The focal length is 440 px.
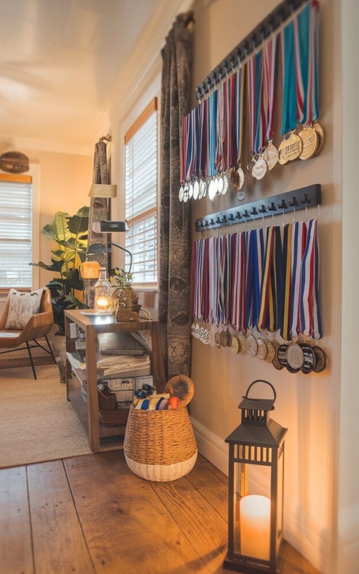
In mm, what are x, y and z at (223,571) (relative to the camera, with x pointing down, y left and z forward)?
(925, -142, 1414)

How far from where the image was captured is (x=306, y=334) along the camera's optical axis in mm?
1468

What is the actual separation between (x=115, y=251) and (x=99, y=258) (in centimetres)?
18

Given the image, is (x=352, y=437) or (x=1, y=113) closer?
(x=352, y=437)

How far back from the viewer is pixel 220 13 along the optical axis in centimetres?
219

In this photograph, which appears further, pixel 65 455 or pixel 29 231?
pixel 29 231

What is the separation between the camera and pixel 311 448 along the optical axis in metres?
1.52

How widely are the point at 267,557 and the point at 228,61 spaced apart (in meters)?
2.01

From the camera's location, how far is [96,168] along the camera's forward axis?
4.62 metres

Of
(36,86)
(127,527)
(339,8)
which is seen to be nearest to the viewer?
(339,8)

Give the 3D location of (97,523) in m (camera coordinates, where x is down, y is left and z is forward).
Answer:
(0.92, 0.32, 1.69)

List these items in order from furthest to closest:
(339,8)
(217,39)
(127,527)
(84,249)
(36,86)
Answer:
1. (84,249)
2. (36,86)
3. (217,39)
4. (127,527)
5. (339,8)

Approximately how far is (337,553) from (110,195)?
3293mm

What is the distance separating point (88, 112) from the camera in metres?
4.49

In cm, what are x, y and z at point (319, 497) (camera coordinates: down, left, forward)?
(72, -47, 148)

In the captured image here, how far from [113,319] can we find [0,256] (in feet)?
10.5

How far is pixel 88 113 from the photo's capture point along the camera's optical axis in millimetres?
4501

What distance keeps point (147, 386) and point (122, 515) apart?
2.67 feet

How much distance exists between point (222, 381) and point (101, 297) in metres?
1.26

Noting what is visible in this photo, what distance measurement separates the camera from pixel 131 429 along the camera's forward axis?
206cm

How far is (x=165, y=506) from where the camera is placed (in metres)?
1.81

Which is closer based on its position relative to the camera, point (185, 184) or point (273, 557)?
point (273, 557)

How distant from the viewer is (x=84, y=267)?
3756 mm
